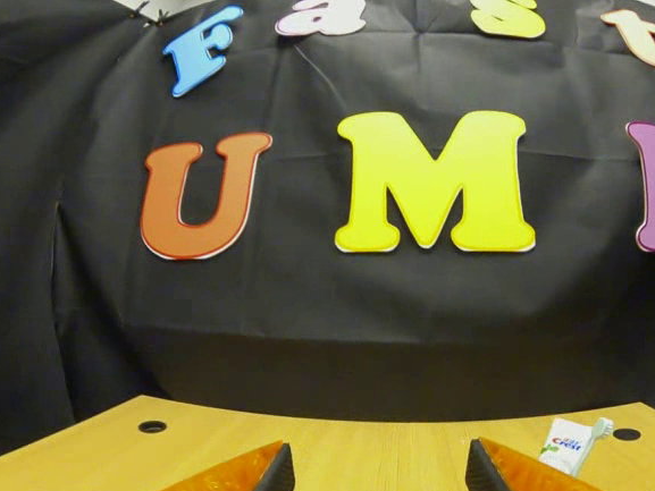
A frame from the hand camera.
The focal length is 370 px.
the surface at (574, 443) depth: 20 cm
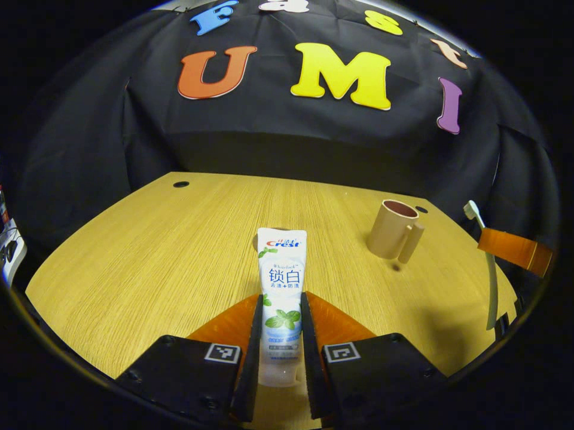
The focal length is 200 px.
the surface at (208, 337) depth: 7 cm
